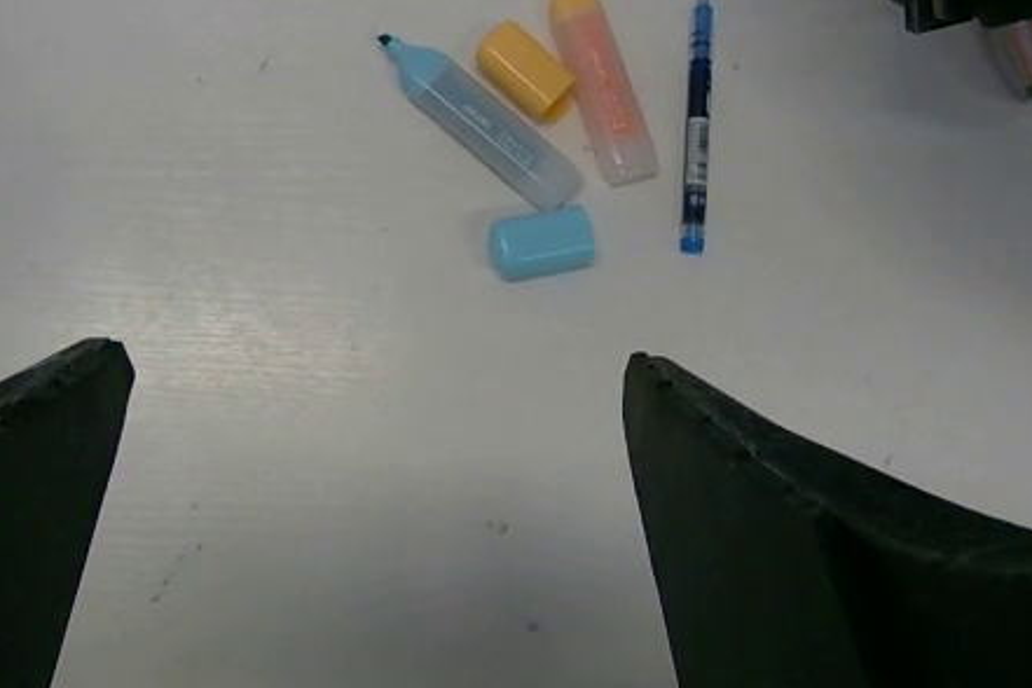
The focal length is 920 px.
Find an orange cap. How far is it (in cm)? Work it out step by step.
Pixel: (525, 73)
Opposite edges: (505, 94), (546, 49)
Apparent size = sqrt((546 - 505)**2 + (94 - 49)**2) = 61 px
Physical size ~ 2.5 cm
Distance = focal length * physical size / apparent size = 920 * 2.5 / 61 = 37.7 cm
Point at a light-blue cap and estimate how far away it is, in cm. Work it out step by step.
Pixel: (546, 242)
Opposite edges: (489, 253), (593, 235)
Apparent size = sqrt((593 - 489)**2 + (253 - 235)**2) = 106 px
Physical size ~ 4.2 cm
Distance = focal length * physical size / apparent size = 920 * 4.2 / 106 = 36.5 cm
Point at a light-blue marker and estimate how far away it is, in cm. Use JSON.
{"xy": [478, 122], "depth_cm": 37.7}
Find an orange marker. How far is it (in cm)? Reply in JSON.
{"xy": [600, 101], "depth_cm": 38.3}
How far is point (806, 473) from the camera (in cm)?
9.2
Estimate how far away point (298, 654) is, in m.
0.348
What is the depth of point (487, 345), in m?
0.373
